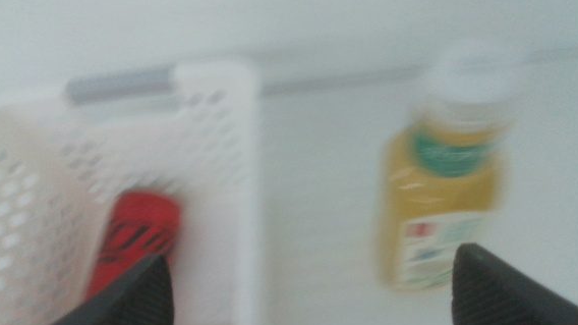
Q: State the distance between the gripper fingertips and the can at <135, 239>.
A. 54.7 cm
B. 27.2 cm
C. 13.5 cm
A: B
